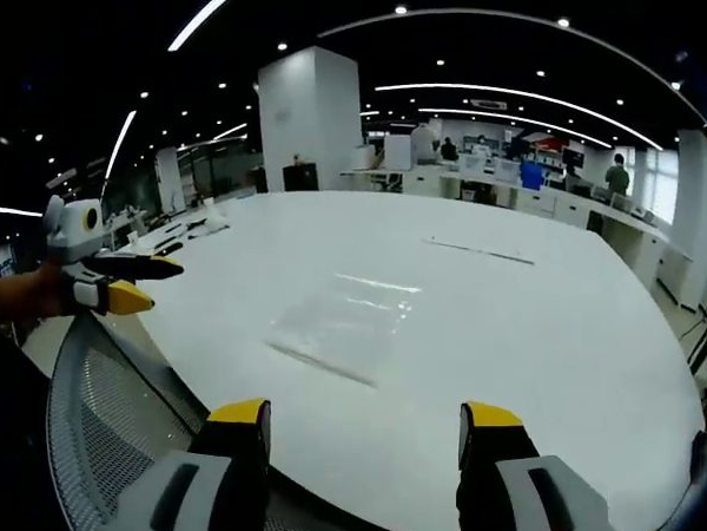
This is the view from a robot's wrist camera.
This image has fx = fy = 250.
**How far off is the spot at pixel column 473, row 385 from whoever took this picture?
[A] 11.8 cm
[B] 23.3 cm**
B

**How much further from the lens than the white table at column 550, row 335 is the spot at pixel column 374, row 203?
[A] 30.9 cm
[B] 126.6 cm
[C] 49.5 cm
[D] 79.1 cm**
D

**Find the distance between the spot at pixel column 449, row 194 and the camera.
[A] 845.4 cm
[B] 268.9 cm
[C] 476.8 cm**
B

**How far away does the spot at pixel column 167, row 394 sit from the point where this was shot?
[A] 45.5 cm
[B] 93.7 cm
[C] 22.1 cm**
C

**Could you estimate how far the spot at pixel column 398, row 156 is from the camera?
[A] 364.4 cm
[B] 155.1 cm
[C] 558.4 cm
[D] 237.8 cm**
D

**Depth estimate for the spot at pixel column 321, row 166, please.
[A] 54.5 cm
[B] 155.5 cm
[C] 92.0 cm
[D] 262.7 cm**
D

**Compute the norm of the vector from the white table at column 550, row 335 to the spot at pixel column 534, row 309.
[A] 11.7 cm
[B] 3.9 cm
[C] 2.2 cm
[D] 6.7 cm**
D

